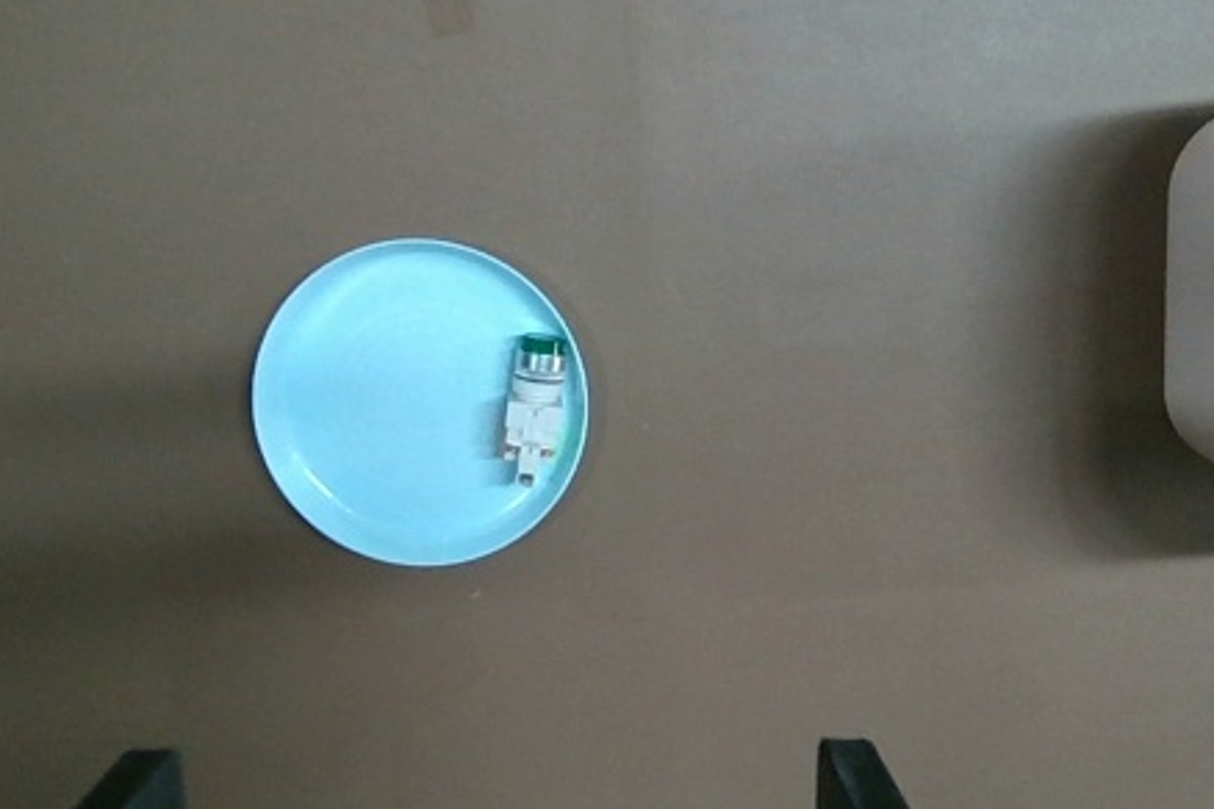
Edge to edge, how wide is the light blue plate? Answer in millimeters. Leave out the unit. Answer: 185
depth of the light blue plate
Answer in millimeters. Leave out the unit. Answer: 599
